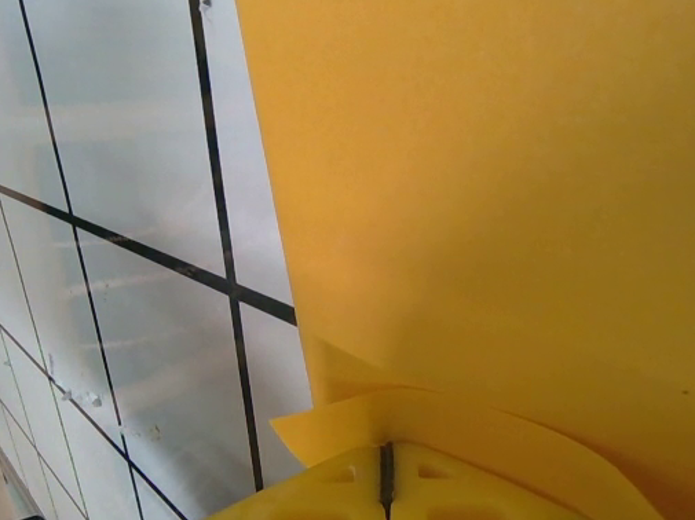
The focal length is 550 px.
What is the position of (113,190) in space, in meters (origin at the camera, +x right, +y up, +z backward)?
(-0.065, 0.019, -0.155)

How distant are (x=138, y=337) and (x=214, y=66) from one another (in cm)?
10.1

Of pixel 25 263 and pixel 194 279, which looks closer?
pixel 194 279

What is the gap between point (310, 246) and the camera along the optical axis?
0.095m

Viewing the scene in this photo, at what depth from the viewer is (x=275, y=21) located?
87mm

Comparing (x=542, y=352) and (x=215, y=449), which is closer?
(x=542, y=352)

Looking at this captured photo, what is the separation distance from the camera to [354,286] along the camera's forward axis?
0.089m

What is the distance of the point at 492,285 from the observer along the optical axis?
69mm

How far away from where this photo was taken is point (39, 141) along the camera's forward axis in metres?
0.193

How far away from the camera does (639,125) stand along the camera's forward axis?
5.1 centimetres

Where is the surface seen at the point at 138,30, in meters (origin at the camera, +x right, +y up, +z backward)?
(-0.045, 0.049, -0.120)

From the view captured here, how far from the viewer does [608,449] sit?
62 mm

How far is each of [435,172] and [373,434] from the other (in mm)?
47

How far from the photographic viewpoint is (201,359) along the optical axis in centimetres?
14.2

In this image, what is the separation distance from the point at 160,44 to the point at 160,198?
0.036 meters

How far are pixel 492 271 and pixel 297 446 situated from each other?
0.060 metres

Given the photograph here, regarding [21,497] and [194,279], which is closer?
[194,279]

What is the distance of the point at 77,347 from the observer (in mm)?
231

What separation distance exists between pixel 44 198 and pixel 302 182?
0.510 feet

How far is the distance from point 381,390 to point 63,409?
25.5 cm

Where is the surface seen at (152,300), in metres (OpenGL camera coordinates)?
(-0.055, -0.012, -0.156)

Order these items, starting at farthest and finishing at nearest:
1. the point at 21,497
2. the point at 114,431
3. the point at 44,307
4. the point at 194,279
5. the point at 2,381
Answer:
1. the point at 21,497
2. the point at 2,381
3. the point at 44,307
4. the point at 114,431
5. the point at 194,279

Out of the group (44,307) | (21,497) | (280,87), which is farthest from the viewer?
(21,497)
